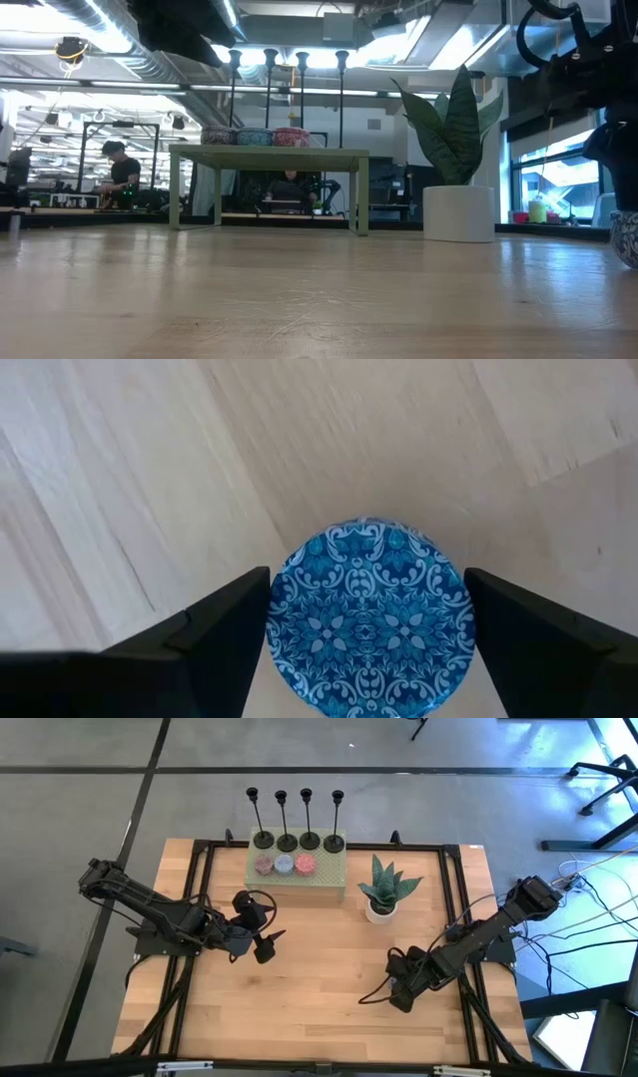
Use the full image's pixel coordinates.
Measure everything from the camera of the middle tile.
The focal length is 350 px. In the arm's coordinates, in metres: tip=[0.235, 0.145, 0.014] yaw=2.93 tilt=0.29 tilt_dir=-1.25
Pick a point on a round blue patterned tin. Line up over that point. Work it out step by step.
Round blue patterned tin: pixel (367, 616)
Where the gripper would land: (372, 582)
Gap right in the picture ~ 0.000 m
Gap up in the picture ~ -0.006 m
Picture right, in the arm's axes = (cos(yaw), sin(yaw)) = (cos(2.93), sin(2.93)) = (-0.978, 0.210)
Picture up, in the arm's axes = (-sin(yaw), cos(yaw)) = (-0.210, -0.978)
Move = gap right * picture right + gap up * picture up = 0.000 * (-0.978, 0.210) + (-0.006) * (-0.210, -0.978) = (0.001, 0.006) m
Goal = tip + move = (0.235, 0.145) + (0.001, 0.006) = (0.236, 0.151) m
Distance to move = sqrt(0.001**2 + 0.006**2) = 0.006 m
Lined up before moving (within 0.02 m)? 0.006 < 0.02, so yes
